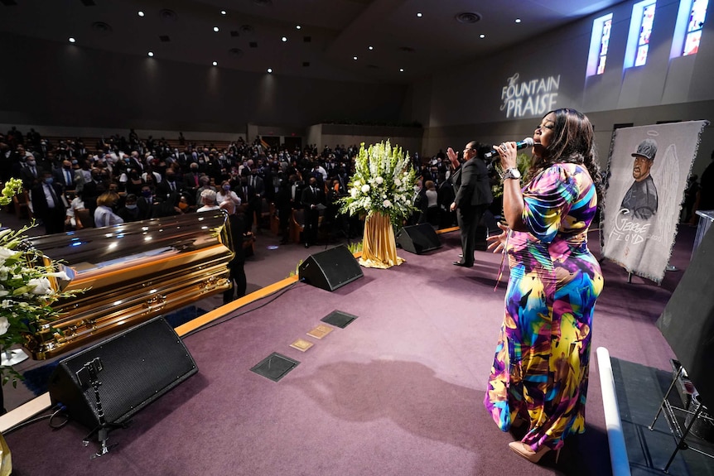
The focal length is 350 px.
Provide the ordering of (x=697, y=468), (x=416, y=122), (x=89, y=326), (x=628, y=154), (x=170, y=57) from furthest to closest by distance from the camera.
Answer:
1. (x=416, y=122)
2. (x=170, y=57)
3. (x=628, y=154)
4. (x=89, y=326)
5. (x=697, y=468)

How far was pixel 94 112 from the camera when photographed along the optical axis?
18.4 meters

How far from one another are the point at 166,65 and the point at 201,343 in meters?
21.4

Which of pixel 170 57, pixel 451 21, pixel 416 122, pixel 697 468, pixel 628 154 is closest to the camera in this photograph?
pixel 697 468

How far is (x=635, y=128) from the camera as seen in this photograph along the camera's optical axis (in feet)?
15.0

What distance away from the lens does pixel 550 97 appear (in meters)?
14.1

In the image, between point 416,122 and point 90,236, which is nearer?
point 90,236

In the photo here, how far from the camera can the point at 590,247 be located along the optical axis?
6598 mm

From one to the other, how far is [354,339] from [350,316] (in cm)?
42

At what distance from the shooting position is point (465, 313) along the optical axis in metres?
3.68

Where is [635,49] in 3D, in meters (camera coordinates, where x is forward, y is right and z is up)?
(10.81, 8.59, 5.82)

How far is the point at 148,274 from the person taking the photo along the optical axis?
276cm

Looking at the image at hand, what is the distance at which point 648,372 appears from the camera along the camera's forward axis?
2742 mm

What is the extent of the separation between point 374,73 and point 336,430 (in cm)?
2395

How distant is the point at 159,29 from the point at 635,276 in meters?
21.1

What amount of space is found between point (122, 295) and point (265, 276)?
10.1 ft

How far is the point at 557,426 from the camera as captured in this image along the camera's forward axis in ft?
5.92

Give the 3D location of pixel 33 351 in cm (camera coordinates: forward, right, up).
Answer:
(224, -206, -72)

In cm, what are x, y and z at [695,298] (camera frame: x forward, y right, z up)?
(179, 172, -31)

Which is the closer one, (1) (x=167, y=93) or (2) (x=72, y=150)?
(2) (x=72, y=150)

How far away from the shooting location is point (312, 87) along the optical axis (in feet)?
76.7

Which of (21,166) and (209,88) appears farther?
(209,88)

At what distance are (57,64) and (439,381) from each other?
74.3 feet
